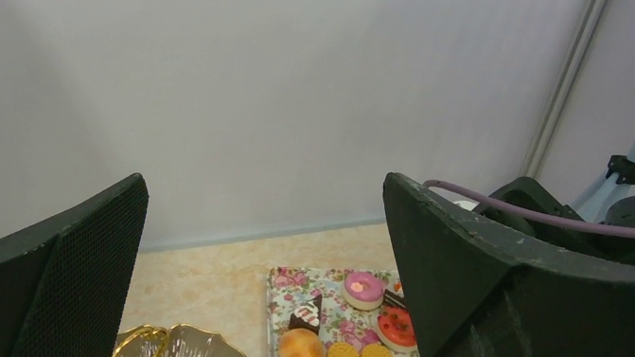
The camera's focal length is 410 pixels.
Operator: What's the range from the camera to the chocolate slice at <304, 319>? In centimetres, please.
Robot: Its depth is about 61.6 cm.
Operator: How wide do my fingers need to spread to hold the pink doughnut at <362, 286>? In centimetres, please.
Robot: Approximately 6.7 cm.
